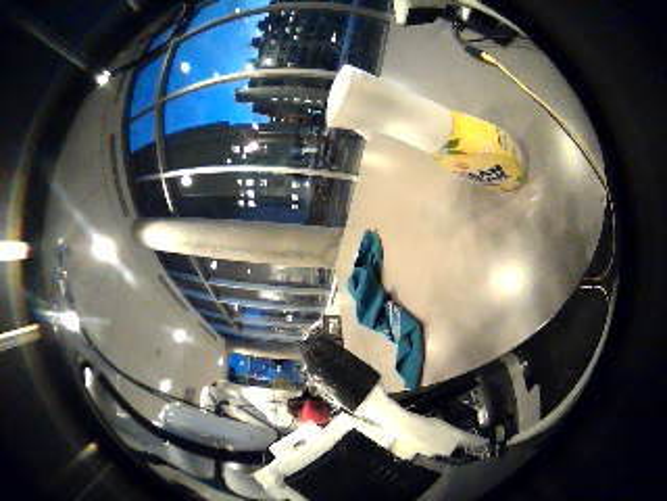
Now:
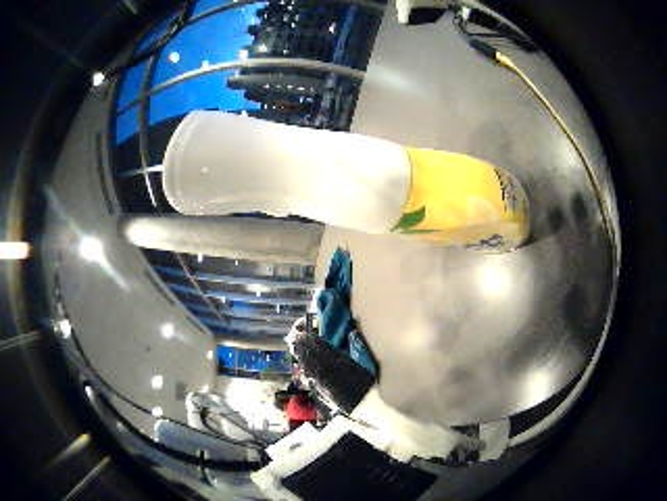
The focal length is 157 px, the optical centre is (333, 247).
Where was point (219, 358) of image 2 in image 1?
[230, 365]
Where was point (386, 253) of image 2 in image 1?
[419, 217]
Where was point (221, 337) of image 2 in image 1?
[233, 344]
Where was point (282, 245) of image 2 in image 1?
[299, 247]
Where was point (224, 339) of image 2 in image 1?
[235, 346]
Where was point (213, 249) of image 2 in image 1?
[230, 252]
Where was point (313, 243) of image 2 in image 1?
[330, 244]
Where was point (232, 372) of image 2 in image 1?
[242, 380]
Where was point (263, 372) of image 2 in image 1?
[275, 381]
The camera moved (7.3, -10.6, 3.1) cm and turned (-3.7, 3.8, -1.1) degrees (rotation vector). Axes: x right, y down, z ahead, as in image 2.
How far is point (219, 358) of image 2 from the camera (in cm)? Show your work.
In image 1: (230, 365)
Lens distortion: too large to triangulate
Depth by eye ≈ 426.2 cm
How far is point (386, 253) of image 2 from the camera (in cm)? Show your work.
In image 1: (419, 217)
Lens distortion: too large to triangulate
Depth by eye ≈ 33.1 cm
